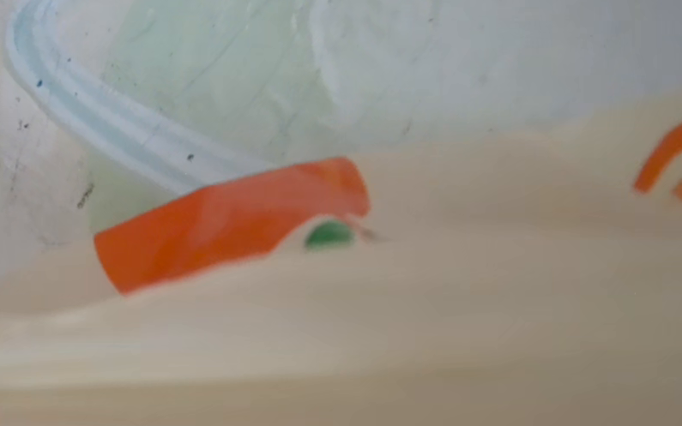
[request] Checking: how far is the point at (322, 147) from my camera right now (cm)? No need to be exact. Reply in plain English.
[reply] The point at (322, 147) sits 17 cm from the camera.
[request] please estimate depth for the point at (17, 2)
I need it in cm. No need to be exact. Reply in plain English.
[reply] The distance from the camera to the point at (17, 2) is 20 cm.
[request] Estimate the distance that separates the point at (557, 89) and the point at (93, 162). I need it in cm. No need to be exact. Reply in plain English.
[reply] The direct distance between the point at (557, 89) and the point at (93, 162) works out to 13 cm.
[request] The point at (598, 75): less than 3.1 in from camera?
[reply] no
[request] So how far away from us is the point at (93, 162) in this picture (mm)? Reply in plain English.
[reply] From the lens, the point at (93, 162) is about 172 mm away.
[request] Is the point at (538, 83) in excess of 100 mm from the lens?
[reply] yes
